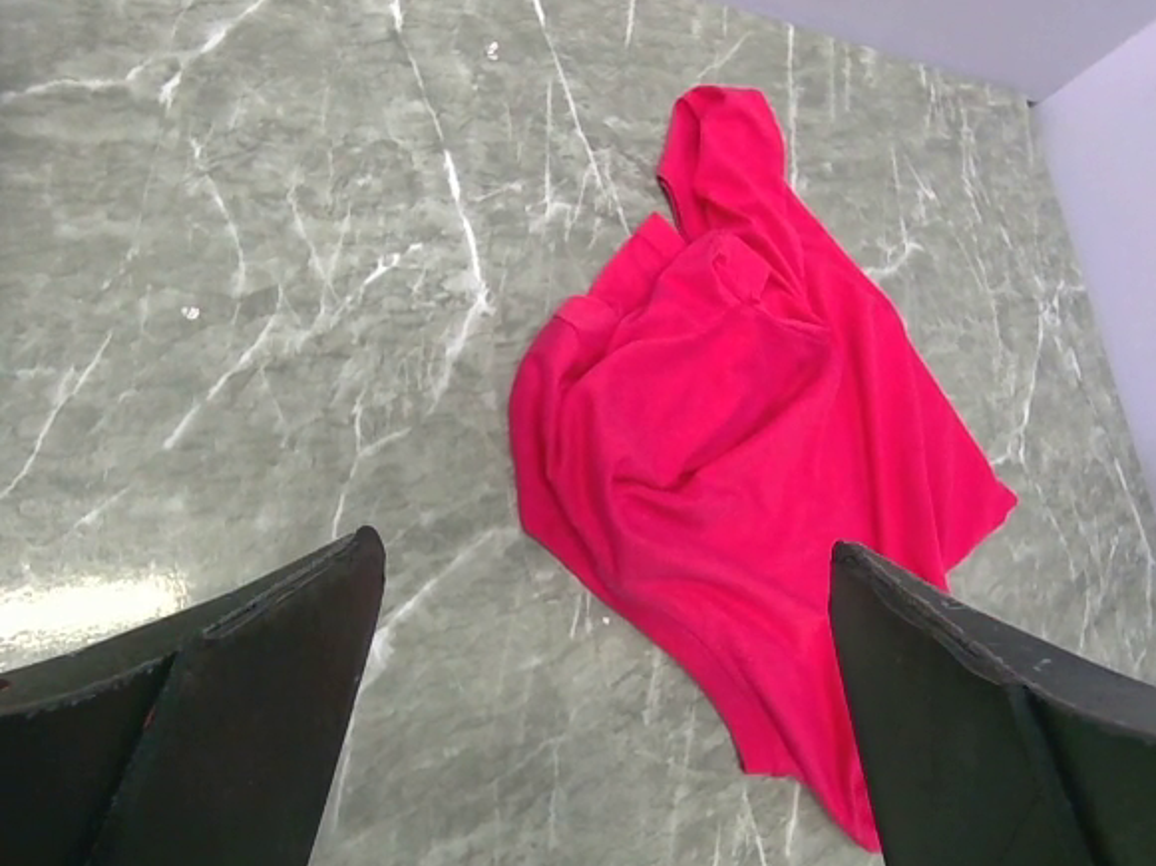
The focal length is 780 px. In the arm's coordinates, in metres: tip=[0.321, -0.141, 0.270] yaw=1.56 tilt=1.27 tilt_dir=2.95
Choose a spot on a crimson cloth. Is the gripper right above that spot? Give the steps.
Crimson cloth: pixel (727, 413)
Going straight down, the gripper lands at: (353, 660)
Gap right in the image ≈ 0.190 m
Gap up in the image ≈ 0.152 m
Image right, in the arm's axes = (cos(yaw), sin(yaw)) = (cos(1.56), sin(1.56)) = (0.011, 1.000)
Image up, in the arm's axes = (-sin(yaw), cos(yaw)) = (-1.000, 0.011)
Move = gap right × image right + gap up × image up = 0.190 × (0.011, 1.000) + 0.152 × (-1.000, 0.011) = (-0.150, 0.192) m
New position = tip + move = (0.321, -0.141) + (-0.150, 0.192) = (0.171, 0.051) m
Length of the move = √((-0.150)² + 0.192²) = 0.244 m
Lined up (within 0.02 m)? 0.244 ≥ 0.02, so no
